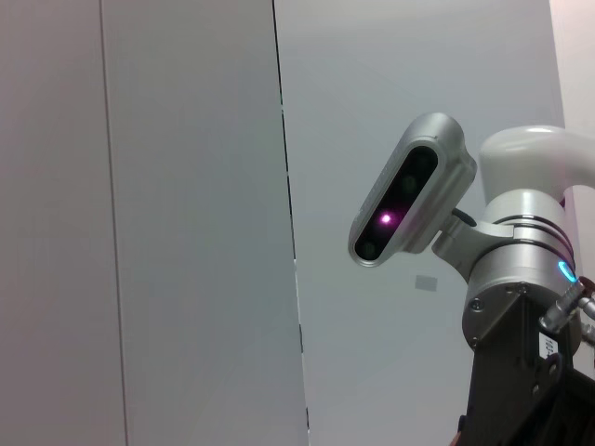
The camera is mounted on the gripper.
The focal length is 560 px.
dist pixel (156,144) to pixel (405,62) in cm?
41.7 centimeters
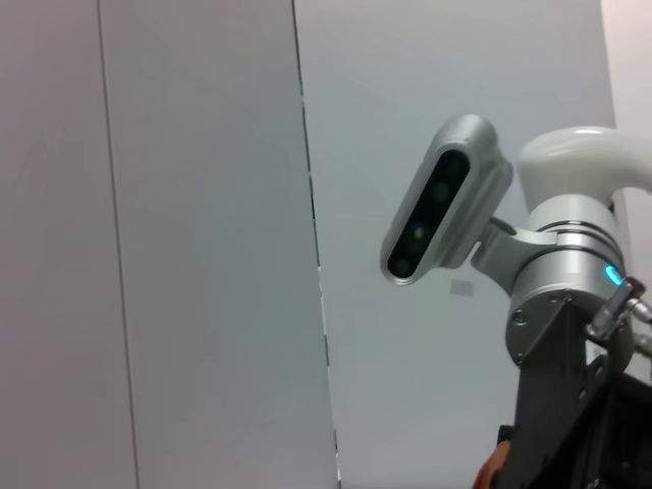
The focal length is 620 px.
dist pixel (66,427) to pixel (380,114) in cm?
57.9 centimeters
